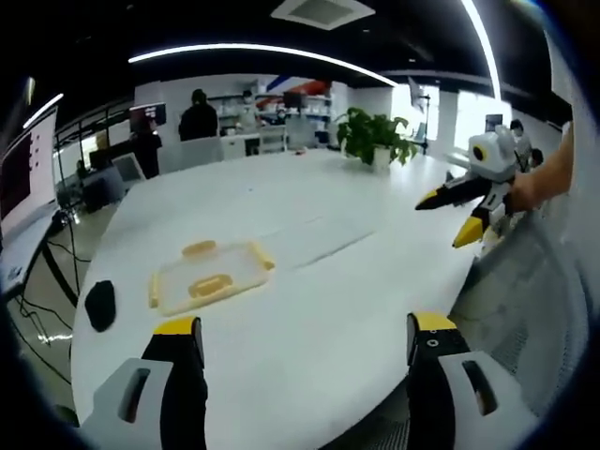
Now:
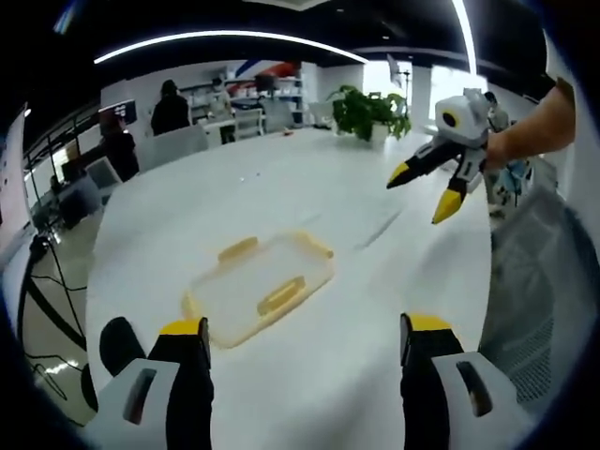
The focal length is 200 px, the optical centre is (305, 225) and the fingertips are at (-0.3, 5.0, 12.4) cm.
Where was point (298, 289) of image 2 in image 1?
[224, 284]
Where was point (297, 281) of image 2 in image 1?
[223, 277]
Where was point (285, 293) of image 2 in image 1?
[211, 284]
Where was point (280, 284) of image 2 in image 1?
[209, 276]
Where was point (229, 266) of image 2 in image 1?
[190, 261]
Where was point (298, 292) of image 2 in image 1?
[224, 287]
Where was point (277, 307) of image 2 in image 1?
[206, 295]
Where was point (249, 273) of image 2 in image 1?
[202, 268]
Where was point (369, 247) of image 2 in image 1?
[313, 264]
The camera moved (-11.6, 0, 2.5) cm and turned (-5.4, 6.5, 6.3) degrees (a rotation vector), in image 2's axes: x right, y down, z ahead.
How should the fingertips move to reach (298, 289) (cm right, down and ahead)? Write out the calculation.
In image 1: (224, 284)
Lens distortion: too large to triangulate
Estimated depth ≈ 20.6 cm
Right of the camera ≈ -0.7 cm
Down from the camera ≈ 6.8 cm
From the fingertips = (right, down, depth) − fingertips = (-0.7, 6.8, 20.6) − (-0.3, 5.0, 12.4) = (-0.4, 1.8, 8.2) cm
Would closing now pinch that exact spot? no
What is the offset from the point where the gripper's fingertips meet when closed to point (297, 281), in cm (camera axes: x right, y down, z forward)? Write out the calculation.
In image 1: (223, 277)
Lens distortion: too large to triangulate
Estimated depth ≈ 20.2 cm
Right of the camera = (x − centre x) × depth / focal length = (297 − 305) × 20.2 / 200 = -0.8 cm
Down from the camera = (y − centre y) × depth / focal length = (281 − 225) × 20.2 / 200 = 5.7 cm
From the fingertips = (right, down, depth) − fingertips = (-0.8, 5.7, 20.2) − (-0.3, 5.0, 12.4) = (-0.5, 0.7, 7.8) cm
Would closing now pinch that exact spot? no
